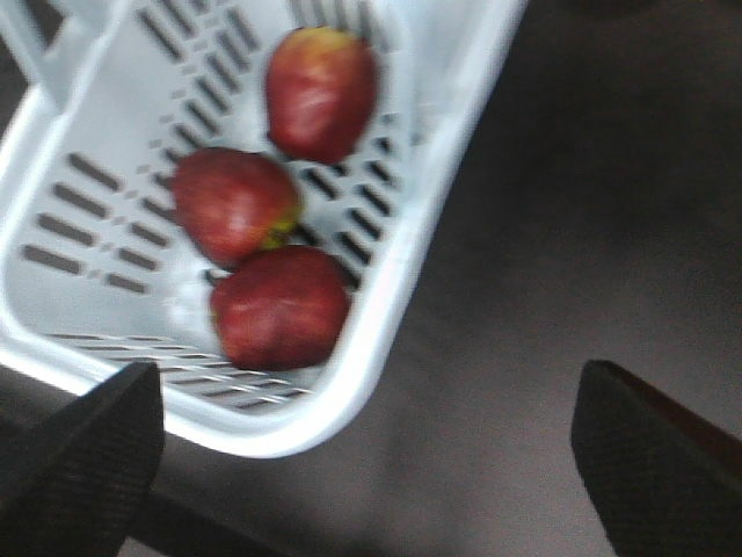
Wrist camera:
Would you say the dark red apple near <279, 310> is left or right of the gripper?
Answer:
left
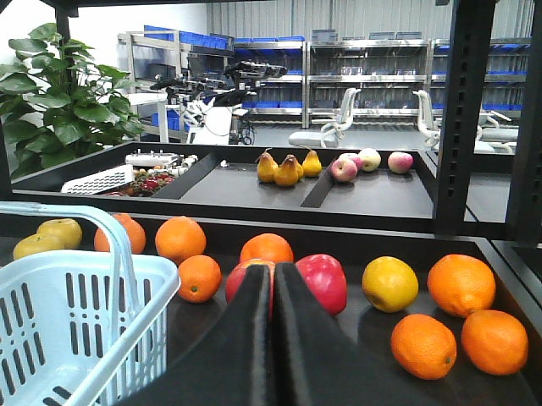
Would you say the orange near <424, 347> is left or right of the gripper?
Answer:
right
